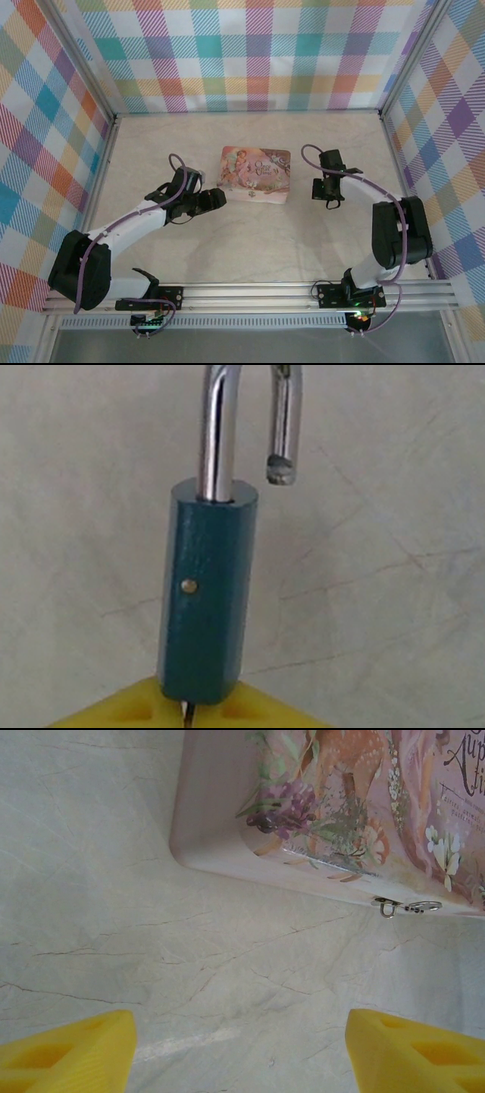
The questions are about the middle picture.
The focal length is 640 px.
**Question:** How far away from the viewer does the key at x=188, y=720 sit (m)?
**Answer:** 0.081 metres

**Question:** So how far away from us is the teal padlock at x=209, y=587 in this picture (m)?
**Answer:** 0.076 metres

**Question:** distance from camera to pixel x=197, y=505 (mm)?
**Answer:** 74 millimetres

